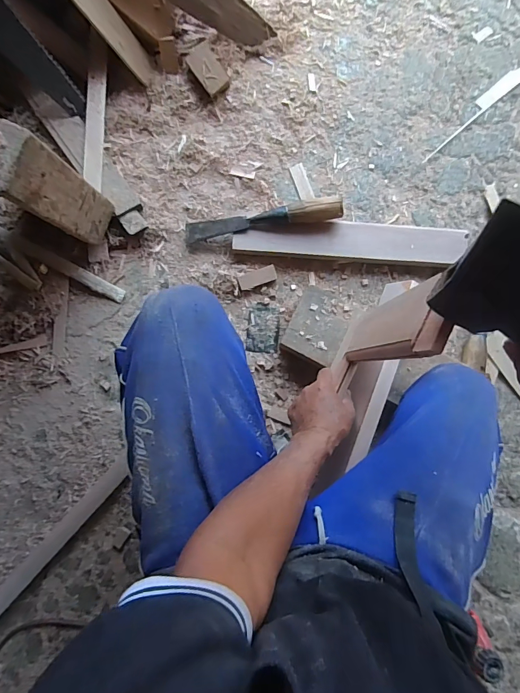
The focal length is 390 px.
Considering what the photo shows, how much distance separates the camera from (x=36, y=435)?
0.691 meters

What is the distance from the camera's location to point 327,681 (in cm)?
22.4

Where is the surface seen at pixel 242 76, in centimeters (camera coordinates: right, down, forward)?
(-3.0, -51.0, 74.8)

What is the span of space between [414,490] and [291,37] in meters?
0.841

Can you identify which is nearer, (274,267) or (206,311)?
(206,311)

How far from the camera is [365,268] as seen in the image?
72.8 cm

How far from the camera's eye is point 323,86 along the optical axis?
759mm

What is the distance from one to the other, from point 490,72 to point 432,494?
820mm

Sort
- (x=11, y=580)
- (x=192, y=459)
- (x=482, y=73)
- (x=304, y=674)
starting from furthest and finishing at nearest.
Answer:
1. (x=482, y=73)
2. (x=11, y=580)
3. (x=192, y=459)
4. (x=304, y=674)

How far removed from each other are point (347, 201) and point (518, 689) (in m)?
0.920

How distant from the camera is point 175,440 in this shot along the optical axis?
416mm

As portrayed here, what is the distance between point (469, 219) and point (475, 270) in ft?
2.024

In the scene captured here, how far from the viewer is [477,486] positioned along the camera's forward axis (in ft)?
1.555

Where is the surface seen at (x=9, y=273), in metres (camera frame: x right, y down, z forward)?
(-0.417, -0.122, 0.678)

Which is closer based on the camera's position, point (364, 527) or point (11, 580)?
point (364, 527)

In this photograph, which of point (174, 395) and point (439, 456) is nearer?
point (174, 395)

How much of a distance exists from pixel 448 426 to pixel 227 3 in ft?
2.568

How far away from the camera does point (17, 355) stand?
2.265 feet

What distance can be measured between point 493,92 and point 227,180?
551mm

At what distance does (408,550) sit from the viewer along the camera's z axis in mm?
424

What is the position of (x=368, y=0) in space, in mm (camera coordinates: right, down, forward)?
(219, -687, 776)

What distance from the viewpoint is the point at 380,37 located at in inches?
30.24

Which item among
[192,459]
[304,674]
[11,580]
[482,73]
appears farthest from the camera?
[482,73]
